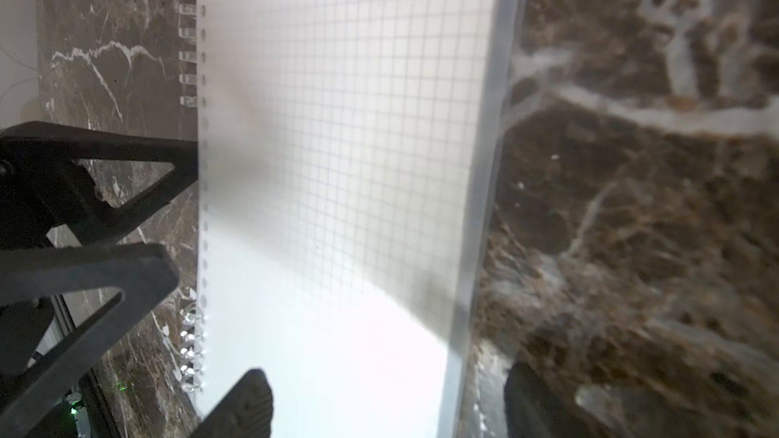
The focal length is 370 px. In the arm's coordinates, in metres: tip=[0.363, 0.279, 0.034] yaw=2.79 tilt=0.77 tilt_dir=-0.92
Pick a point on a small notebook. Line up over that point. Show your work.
Small notebook: pixel (351, 123)
Where the gripper would land: (434, 353)
Gap right in the picture ≈ -0.032 m
Gap up in the picture ≈ 0.064 m
Picture right, in the arm's axes = (cos(yaw), sin(yaw)) = (cos(2.79), sin(2.79)) = (-0.939, 0.344)
Picture up, in the arm's axes = (-sin(yaw), cos(yaw)) = (-0.344, -0.939)
Move = gap right · picture right + gap up · picture up = -0.032 · (-0.939, 0.344) + 0.064 · (-0.344, -0.939) = (0.008, -0.071) m
Goal = tip + move = (0.363, 0.279) + (0.008, -0.071) = (0.371, 0.208) m
Length of the move = √(0.008² + (-0.071)²) = 0.071 m
Already lined up (within 0.02 m)? 0.071 ≥ 0.02, so no
